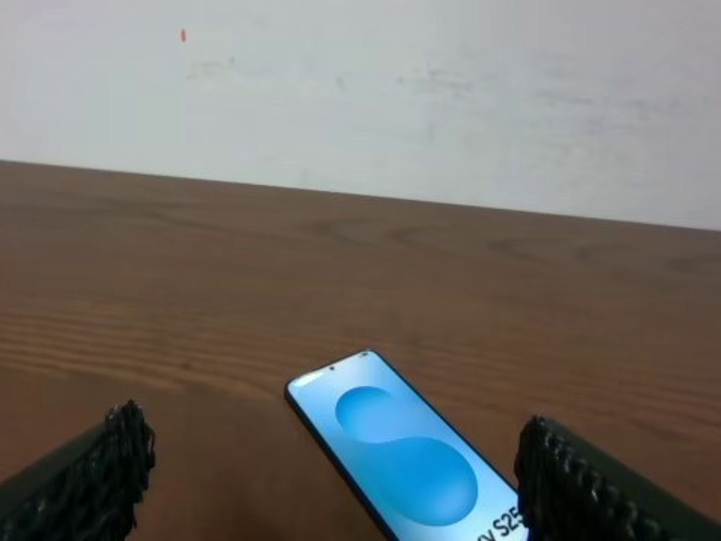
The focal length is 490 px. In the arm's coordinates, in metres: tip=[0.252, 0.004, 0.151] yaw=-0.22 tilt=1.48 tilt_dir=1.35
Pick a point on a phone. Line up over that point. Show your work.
Phone: at (436, 495)
Where the gripper would land: below the image
Error right in the image: about 0.068 m
Error up in the image: about 0.096 m
Image right, in the arm's axes = (cos(yaw), sin(yaw)) = (cos(-0.22), sin(-0.22)) = (0.976, -0.218)
Image up, in the arm's axes = (-sin(yaw), cos(yaw)) = (0.218, 0.976)
Move = error right * image right + error up * image up = 0.068 * (0.976, -0.218) + 0.096 * (0.218, 0.976) = (0.087, 0.079) m
New position = tip + move = (0.252, 0.004) + (0.087, 0.079) = (0.339, 0.083) m
Length of the move = sqrt(0.087^2 + 0.079^2) = 0.118 m
Lined up before the move (within 0.02 m)? 0.118 >= 0.02, so no
